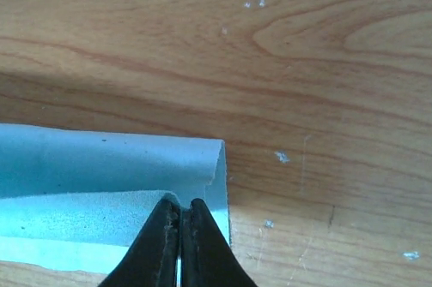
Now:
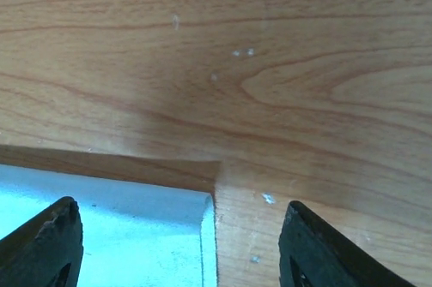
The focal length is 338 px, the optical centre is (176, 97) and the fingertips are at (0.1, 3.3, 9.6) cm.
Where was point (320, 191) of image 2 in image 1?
[336, 146]
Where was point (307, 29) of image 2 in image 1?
out of view
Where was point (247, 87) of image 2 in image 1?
[259, 40]
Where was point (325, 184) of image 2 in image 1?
[342, 138]
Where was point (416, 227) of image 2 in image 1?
out of view
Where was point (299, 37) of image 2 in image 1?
out of view
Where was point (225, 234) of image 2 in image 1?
[237, 197]
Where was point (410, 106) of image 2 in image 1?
[427, 52]
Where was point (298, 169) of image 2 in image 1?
[312, 123]
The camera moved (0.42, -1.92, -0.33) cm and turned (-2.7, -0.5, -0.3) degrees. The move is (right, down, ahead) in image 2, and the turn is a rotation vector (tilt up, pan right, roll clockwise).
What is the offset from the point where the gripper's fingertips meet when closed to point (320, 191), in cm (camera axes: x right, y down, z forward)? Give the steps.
Same point in image 1: (336, 146)
Lens distortion: small
Corrected for the turn = (336, 146) rotated by (2.7, 0.5, 0.3) degrees = (338, 131)
Parallax in y = 131 - 191 = -60 px
Pixels from centre = 131 - 97 = 34 px
Depth = (focal length · move down - pixels from centre · move ahead) / parallax = (338 · (-1.92) - 34 · (-0.33)) / (-60) = (-648.96 - (-11.22)) / (-60) = -637.74 / (-60) = 10.6 cm
Right of the camera = (x - centre x) · depth / focal length = (320 - 176) · 10.6 / 338 = 4.5 cm
Down from the camera = (y - centre y) · depth / focal length = (191 - 97) · 10.6 / 338 = 2.9 cm
Offset = (right, down, depth) - fingertips = (4.5, 2.9, 10.6) - (0.1, 3.3, 9.6) = (4.4, -0.4, 1.0) cm
Between the fingers? maybe
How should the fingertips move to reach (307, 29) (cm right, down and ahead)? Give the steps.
Same point in image 1: out of view, so can't triangulate
Depth ≈ 9.8 cm
Right of the camera = (x - centre x) · depth / focal length = (307 - 176) · 9.8 / 338 = 3.8 cm
Down from the camera = (y - centre y) · depth / focal length = (29 - 97) · 9.8 / 338 = -2.0 cm
Offset = (right, down, depth) - fingertips = (3.8, -2.0, 9.8) - (0.1, 3.3, 9.6) = (3.7, -5.3, 0.2) cm
Between the fingers? no
